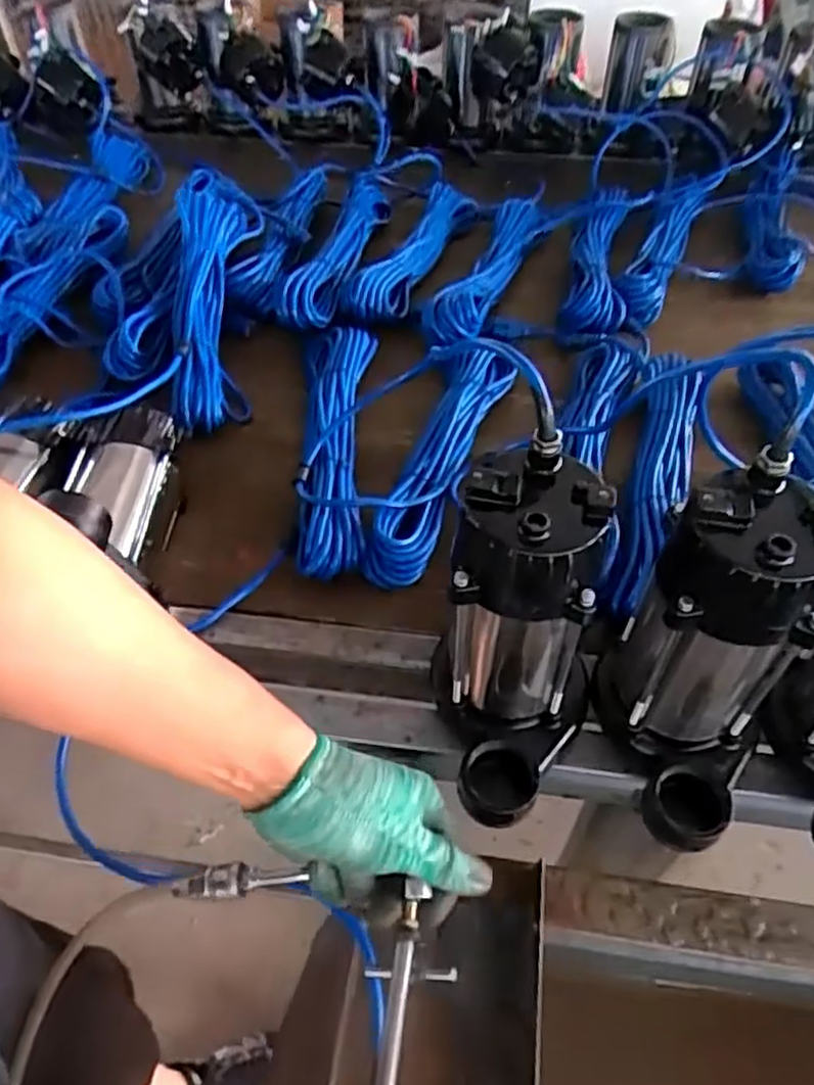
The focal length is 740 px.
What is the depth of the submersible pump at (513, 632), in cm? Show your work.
Endpoints: (557, 436), (495, 828)
Real span ≈ 26.3 cm
Span in pixels = √((557 − 495)² + (828 − 436)²) = 397 px
Depth = focal length × real span / span in pixels = 740 × 26.3 / 397 = 49.0 cm
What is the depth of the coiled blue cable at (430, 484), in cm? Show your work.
Endpoints: (490, 352), (379, 587)
Real span ≈ 26.8 cm
Span in pixels = √((490 − 379)² + (587 − 352)²) = 260 px
Depth = focal length × real span / span in pixels = 740 × 26.8 / 260 = 76.3 cm
